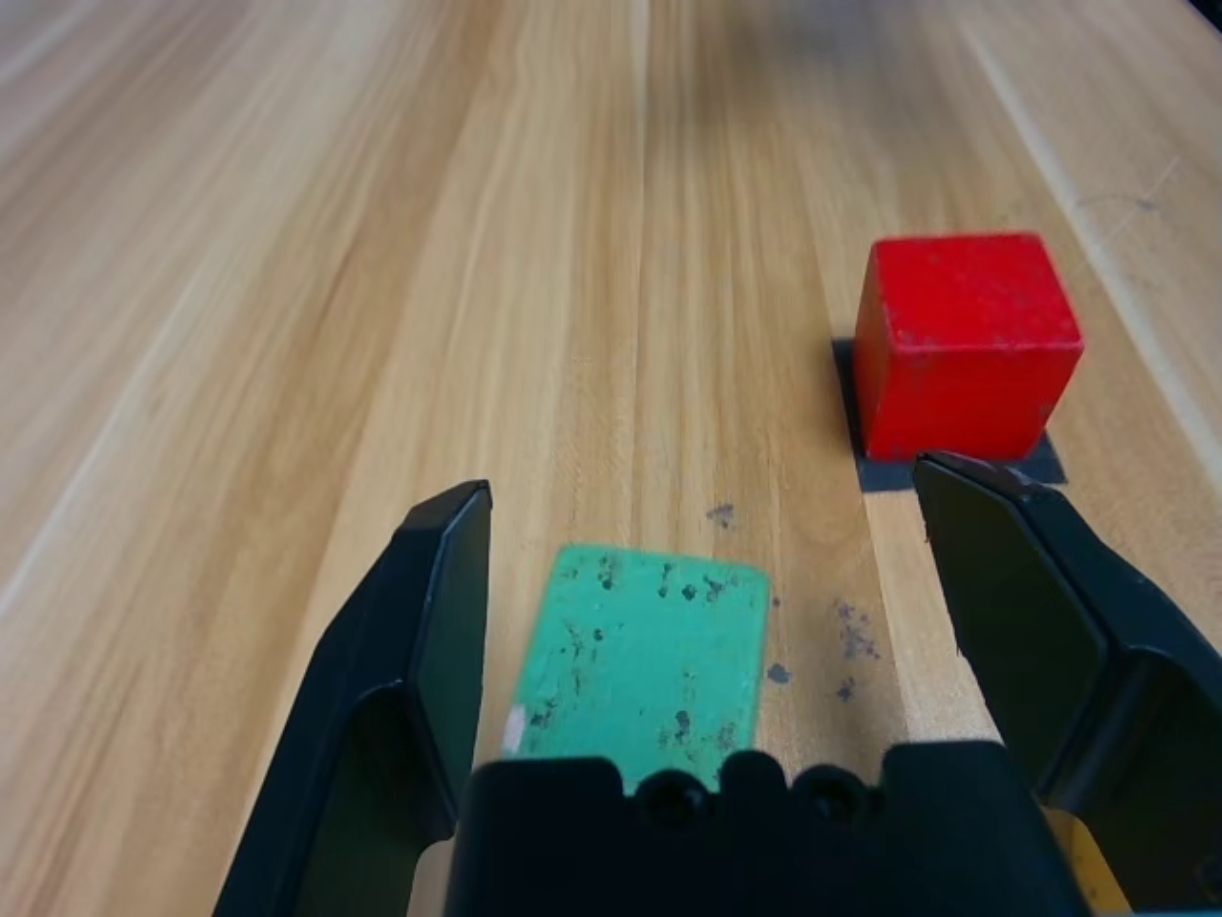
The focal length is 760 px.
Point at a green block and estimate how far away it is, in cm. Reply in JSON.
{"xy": [642, 667], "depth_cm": 12.7}
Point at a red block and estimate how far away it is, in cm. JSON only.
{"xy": [969, 339], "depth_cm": 16.7}
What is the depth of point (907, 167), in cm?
27.4
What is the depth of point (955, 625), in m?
0.112
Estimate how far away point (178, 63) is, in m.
0.407
